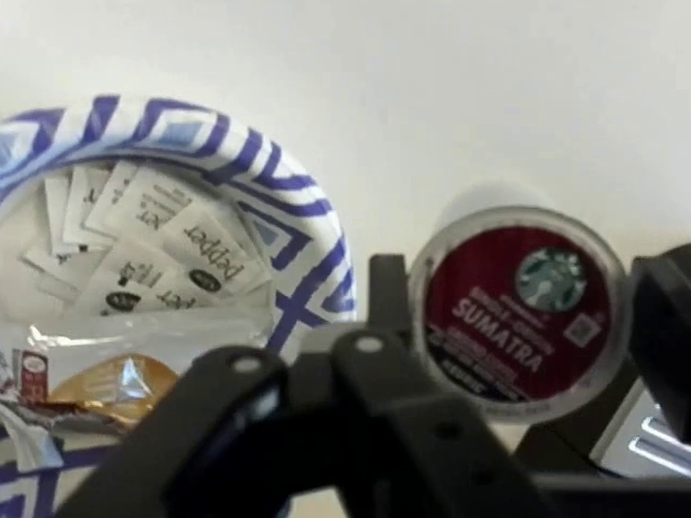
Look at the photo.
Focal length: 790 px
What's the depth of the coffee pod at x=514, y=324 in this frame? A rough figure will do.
approximately 6 inches
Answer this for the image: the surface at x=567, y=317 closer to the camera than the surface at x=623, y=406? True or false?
true
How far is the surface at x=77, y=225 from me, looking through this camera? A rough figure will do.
approximately 10 inches
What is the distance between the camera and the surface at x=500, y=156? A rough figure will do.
approximately 12 inches
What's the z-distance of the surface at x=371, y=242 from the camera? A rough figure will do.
approximately 12 inches
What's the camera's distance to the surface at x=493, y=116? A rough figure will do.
approximately 12 inches
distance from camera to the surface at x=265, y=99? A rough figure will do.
approximately 11 inches
